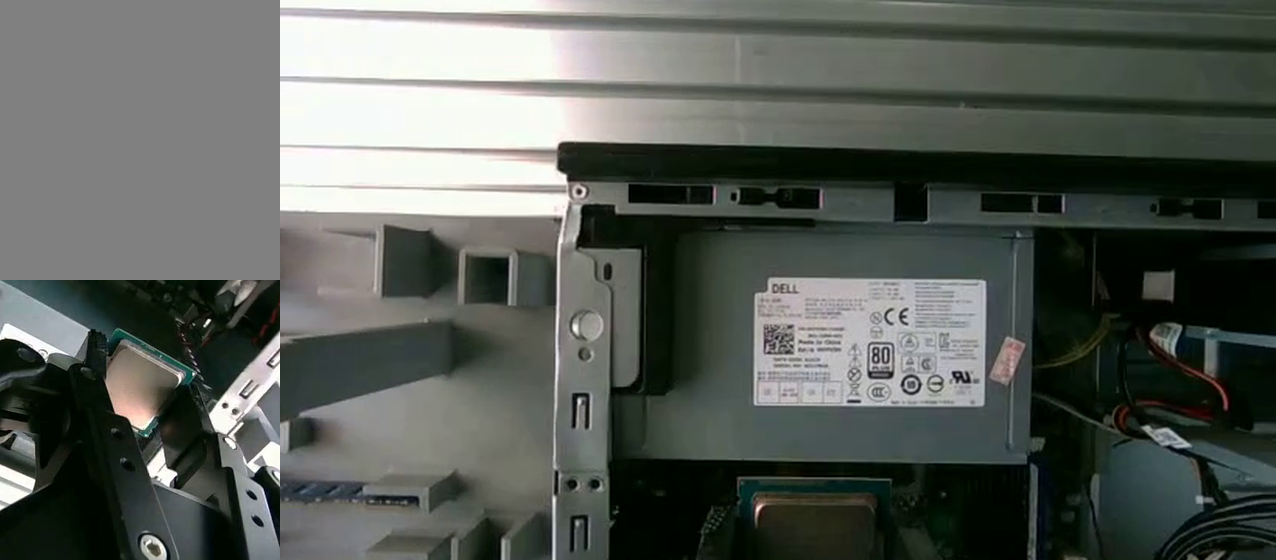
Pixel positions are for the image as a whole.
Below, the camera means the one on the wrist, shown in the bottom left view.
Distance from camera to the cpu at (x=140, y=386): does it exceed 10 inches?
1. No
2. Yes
1
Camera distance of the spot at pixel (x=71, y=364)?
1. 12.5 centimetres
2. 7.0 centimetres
1
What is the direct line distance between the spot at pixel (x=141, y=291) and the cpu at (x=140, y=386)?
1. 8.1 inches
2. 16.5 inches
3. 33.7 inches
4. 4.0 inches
1
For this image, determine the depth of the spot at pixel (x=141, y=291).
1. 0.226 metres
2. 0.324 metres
2
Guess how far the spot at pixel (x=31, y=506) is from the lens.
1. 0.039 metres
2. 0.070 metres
2
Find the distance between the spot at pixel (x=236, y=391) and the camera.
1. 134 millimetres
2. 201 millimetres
2
